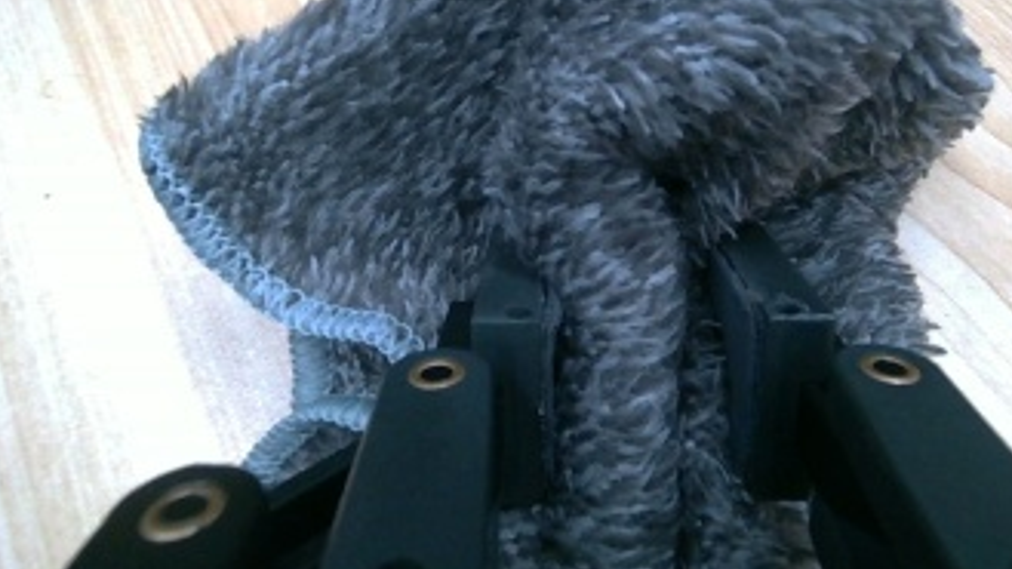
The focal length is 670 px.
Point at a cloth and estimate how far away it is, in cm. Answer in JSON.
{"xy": [607, 78], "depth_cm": 7.6}
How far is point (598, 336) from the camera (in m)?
0.078
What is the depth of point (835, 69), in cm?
7.6
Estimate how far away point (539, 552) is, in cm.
8.0
